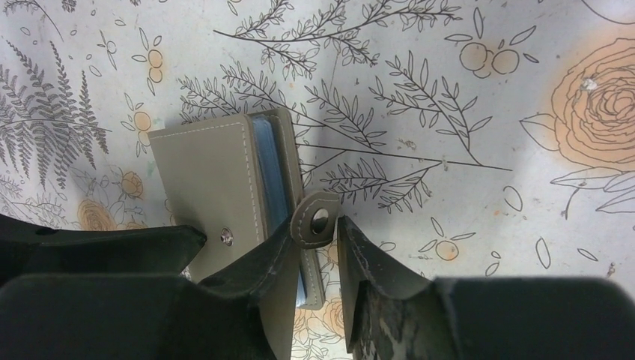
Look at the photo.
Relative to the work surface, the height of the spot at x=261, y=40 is 0.0cm.
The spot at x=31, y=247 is 6.0cm above the work surface.
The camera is 13.3cm above the work surface.
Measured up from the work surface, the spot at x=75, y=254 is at 5.1cm.
